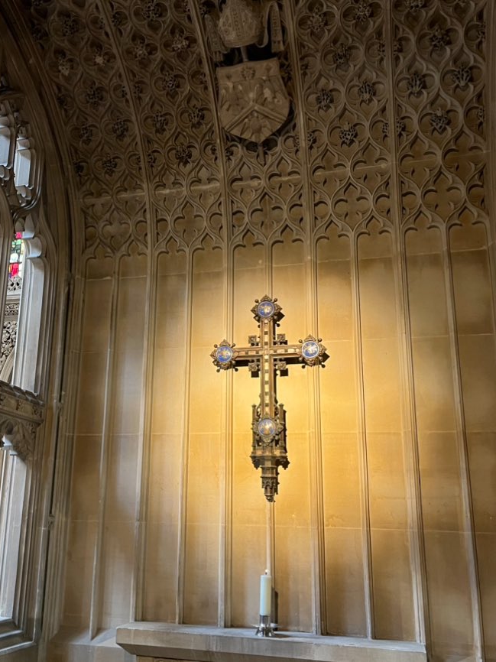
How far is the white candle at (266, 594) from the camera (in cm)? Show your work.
Opposite edges: (266, 570), (265, 616)
Actual size ≈ 37.2 cm
Apparent size = √((266 - 265)² + (616 - 570)²) = 46 px
Focal length ≈ 680 px
Distance from the camera = focal length × actual size / apparent size = 680 × 37.2 / 46 = 549.9 cm
